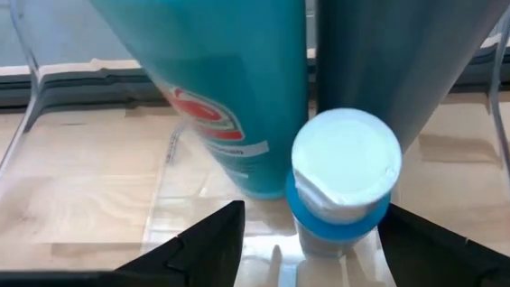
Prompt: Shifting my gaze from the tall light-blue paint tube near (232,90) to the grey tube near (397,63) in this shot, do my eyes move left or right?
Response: right

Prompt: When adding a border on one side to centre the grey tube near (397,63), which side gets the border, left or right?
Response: right

